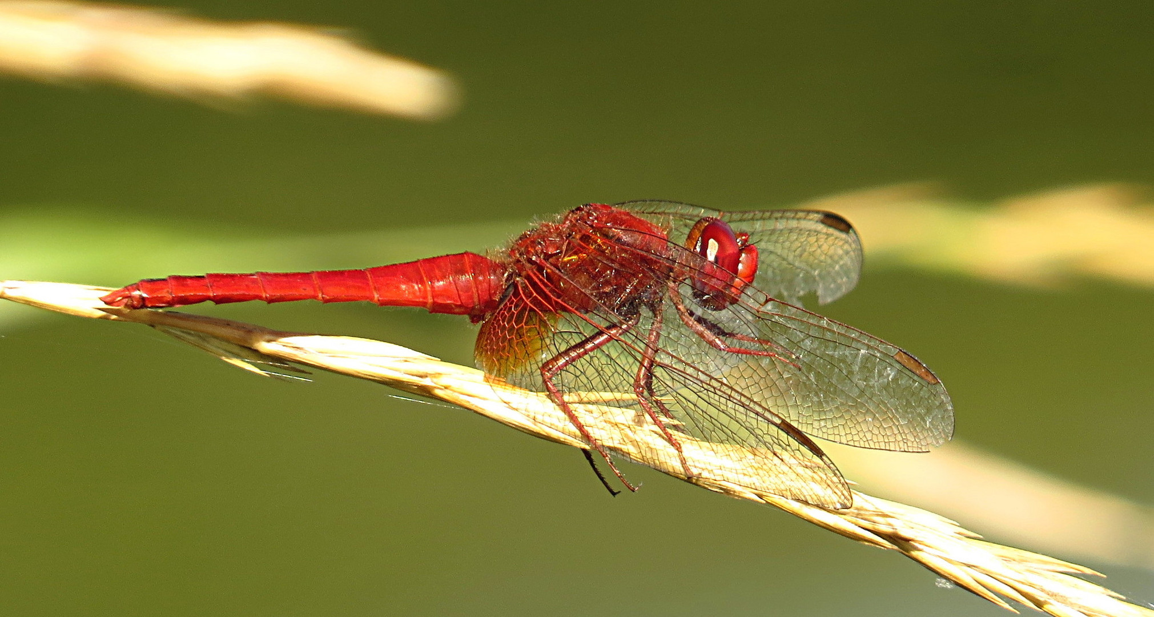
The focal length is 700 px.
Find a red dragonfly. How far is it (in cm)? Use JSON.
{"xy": [656, 328], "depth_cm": 4.3}
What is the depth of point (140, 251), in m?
0.045
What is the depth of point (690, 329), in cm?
4.3
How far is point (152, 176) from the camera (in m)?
0.058
